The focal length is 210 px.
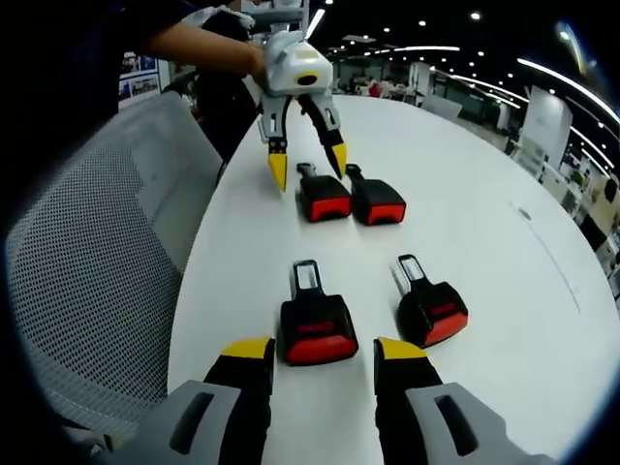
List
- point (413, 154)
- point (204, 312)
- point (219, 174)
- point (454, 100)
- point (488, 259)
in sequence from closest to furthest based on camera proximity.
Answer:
point (204, 312), point (488, 259), point (219, 174), point (413, 154), point (454, 100)

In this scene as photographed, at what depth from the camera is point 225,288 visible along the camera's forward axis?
0.17 metres

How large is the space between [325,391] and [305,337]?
0.05 m

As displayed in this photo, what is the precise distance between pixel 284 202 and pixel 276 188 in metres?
0.04

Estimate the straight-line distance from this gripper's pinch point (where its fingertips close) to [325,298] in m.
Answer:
0.03

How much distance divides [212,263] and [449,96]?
6.64 m

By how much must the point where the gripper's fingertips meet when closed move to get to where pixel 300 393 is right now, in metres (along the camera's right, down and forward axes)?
(-0.015, 0.046, -0.011)

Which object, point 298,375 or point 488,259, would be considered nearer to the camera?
point 298,375

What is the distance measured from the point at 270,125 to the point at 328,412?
0.30m

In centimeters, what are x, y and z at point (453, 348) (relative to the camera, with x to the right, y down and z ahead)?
(11.8, 9.4, 12.9)

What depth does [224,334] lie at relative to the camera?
14.3cm

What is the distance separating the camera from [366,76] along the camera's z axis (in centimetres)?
449.9

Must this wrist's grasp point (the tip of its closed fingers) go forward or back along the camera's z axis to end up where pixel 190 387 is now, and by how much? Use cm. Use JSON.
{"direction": "back", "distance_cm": 7.7}

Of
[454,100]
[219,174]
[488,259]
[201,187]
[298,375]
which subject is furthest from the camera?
[454,100]

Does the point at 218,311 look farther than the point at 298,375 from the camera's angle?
Yes

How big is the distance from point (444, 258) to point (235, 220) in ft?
0.83

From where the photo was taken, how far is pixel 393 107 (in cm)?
100.4

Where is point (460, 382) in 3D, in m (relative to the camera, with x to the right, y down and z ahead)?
(0.119, 0.118, 0.106)

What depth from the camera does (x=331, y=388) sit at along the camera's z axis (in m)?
0.12

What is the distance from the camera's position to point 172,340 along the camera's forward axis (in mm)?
132

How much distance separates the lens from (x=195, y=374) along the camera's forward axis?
4.53 inches

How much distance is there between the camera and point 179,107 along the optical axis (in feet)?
0.79

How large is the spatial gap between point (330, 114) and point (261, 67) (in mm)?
117

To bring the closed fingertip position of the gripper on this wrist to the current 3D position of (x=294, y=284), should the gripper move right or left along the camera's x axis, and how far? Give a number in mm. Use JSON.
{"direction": "left", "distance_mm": 23}

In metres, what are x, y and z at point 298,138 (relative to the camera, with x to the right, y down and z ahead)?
(-0.043, -0.248, 0.455)

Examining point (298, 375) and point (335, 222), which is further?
point (335, 222)

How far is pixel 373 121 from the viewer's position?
0.62 metres
